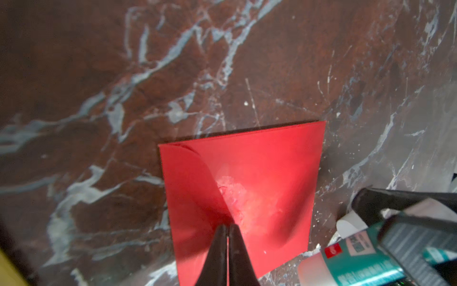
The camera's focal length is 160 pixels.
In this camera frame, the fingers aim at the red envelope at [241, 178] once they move up.
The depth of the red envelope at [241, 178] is 3.7 inches.
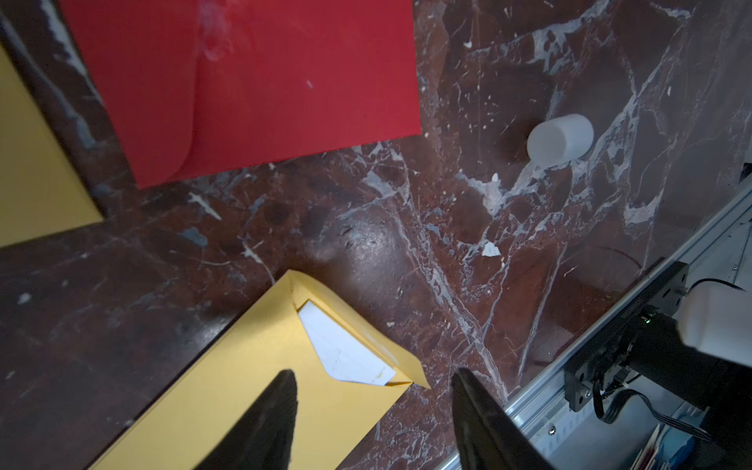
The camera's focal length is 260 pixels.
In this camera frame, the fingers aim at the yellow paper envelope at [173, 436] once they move down.
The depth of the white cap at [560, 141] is 5.5 inches.
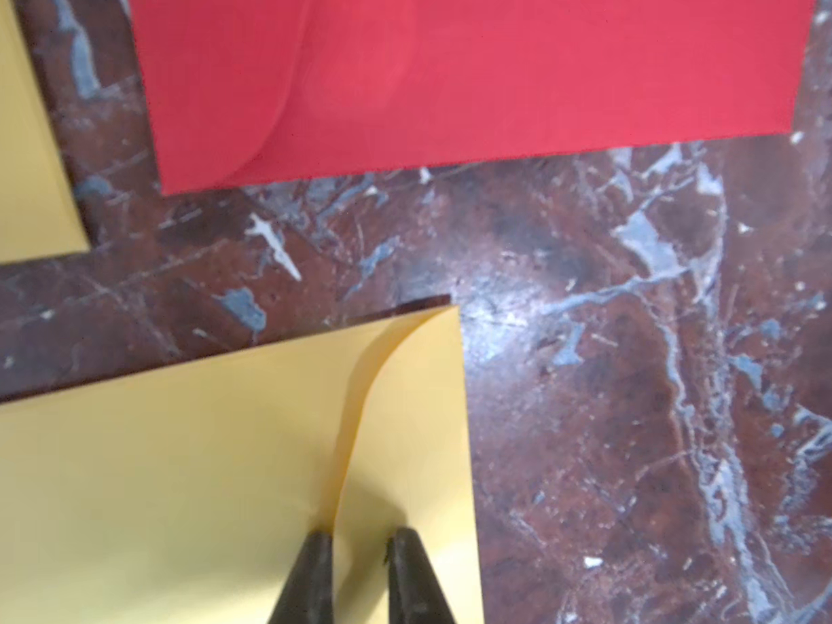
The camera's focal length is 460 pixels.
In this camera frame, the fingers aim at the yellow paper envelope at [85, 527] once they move up.
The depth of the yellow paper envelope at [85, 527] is 3.3 inches.
